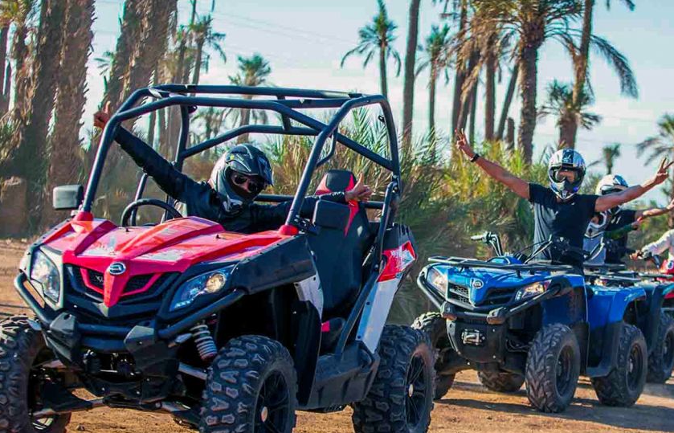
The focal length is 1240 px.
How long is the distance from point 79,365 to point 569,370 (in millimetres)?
5737

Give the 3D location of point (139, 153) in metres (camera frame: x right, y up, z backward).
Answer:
(-1.18, 0.37, -7.41)

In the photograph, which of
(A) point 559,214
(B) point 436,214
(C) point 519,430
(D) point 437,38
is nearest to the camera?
(C) point 519,430

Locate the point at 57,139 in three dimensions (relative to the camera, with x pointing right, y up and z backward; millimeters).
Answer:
(-5359, 1478, -23853)

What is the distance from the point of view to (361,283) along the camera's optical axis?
25.8 feet

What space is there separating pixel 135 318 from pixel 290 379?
88cm

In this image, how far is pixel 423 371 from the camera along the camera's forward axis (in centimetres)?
837

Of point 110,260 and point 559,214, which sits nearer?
point 110,260

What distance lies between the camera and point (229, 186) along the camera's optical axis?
7448mm

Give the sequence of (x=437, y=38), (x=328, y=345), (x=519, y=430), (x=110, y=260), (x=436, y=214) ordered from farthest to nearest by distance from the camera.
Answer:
(x=437, y=38)
(x=436, y=214)
(x=519, y=430)
(x=328, y=345)
(x=110, y=260)

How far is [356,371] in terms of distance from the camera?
7.39m

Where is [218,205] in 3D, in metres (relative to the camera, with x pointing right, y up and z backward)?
(-0.72, 0.07, -7.48)

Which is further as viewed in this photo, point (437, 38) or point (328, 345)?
point (437, 38)

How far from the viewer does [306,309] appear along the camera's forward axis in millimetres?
6757

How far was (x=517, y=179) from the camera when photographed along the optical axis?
11534 mm

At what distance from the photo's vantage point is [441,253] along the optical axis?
16.4m

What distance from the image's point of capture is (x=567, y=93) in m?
42.7

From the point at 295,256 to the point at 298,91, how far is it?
4.69 feet

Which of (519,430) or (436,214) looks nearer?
(519,430)

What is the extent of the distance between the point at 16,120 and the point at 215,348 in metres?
24.1

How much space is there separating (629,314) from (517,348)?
2.72 metres

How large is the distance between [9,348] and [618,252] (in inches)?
379

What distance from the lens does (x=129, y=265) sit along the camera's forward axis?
6.02 metres
